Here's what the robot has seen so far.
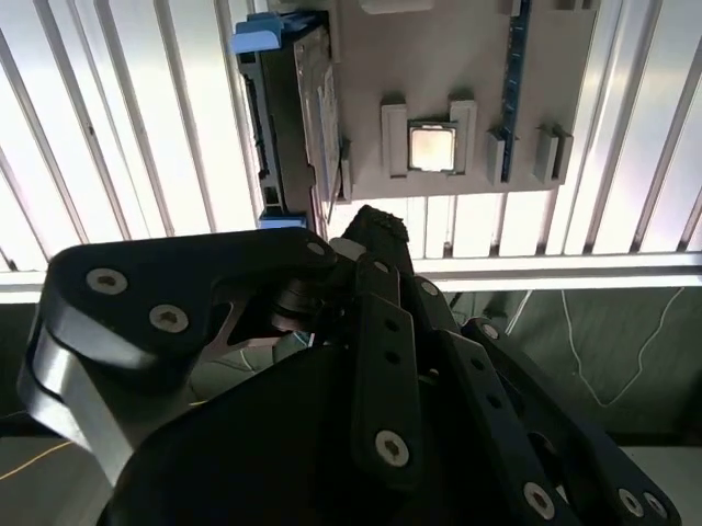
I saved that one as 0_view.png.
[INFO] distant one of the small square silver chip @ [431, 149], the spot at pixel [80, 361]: The small square silver chip @ [431, 149]
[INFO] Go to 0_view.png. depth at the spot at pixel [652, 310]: 145.0cm
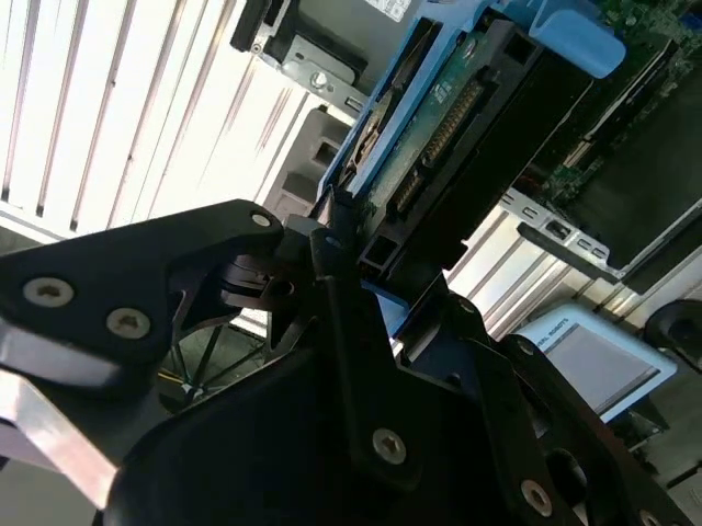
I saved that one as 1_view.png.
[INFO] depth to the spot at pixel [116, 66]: 43.1cm
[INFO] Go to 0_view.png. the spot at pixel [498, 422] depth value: 7.8cm
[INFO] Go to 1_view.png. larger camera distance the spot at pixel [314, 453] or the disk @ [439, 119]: The disk @ [439, 119]
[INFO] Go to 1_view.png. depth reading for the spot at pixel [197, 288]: 9.5cm
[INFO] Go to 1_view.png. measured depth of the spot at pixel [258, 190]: 49.9cm
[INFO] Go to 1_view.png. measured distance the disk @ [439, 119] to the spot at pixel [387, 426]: 7.9cm
